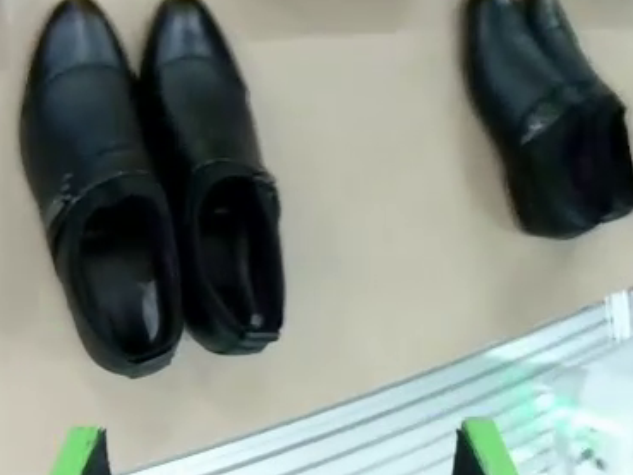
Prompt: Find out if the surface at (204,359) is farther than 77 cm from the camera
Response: No.

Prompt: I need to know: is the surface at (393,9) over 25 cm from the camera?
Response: Yes.

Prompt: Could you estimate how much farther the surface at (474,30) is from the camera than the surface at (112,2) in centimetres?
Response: 14.2 cm.

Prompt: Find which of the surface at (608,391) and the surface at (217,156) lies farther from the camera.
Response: The surface at (608,391).

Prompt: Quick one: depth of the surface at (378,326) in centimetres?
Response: 54.3 cm.

